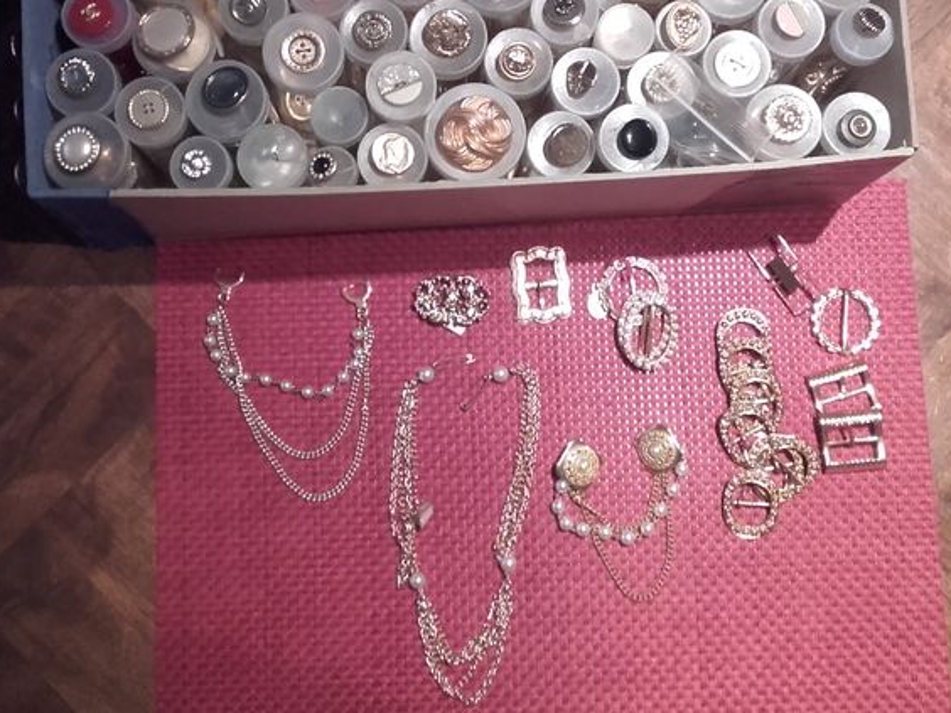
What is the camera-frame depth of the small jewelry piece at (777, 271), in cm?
64.0
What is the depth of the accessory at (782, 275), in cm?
64.0
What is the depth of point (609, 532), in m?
0.613
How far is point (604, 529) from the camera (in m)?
0.613
